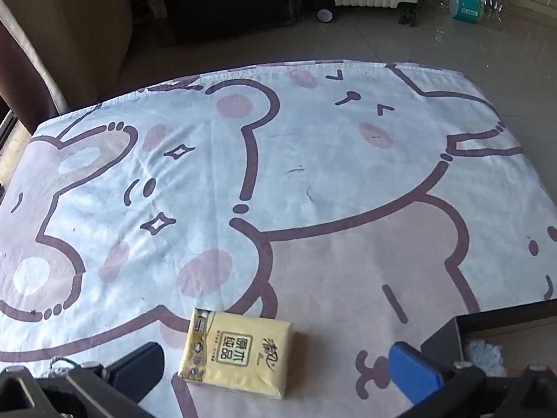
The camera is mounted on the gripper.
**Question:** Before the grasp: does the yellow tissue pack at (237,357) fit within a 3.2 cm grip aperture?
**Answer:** nope

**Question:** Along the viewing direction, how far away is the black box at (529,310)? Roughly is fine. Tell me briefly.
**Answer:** Looks like 19 cm.

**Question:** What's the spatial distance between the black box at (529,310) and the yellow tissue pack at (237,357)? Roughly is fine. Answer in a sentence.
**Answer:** That's roughly 21 cm.

